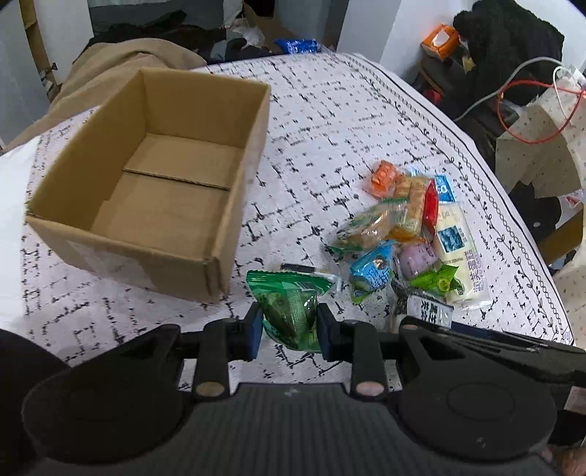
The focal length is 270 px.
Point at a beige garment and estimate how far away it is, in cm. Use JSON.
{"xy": [121, 66], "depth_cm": 47.8}
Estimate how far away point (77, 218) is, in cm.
19.0
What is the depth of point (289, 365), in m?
0.211
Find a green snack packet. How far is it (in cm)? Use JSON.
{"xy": [289, 304], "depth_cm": 12.6}
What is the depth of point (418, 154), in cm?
34.7
